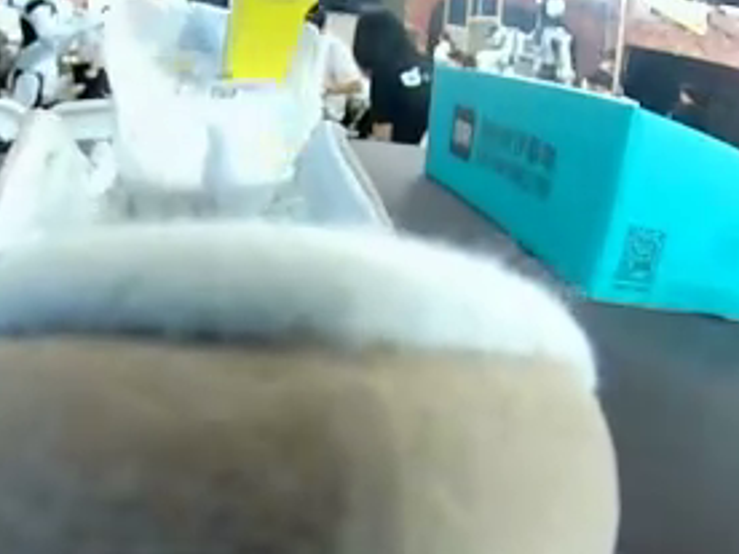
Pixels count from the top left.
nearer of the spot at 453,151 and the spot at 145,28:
The spot at 145,28
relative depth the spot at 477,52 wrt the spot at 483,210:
413 cm
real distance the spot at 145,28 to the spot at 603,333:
30 cm
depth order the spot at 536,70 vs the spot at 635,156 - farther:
The spot at 536,70
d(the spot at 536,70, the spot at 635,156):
429 cm
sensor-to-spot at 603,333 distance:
34 cm
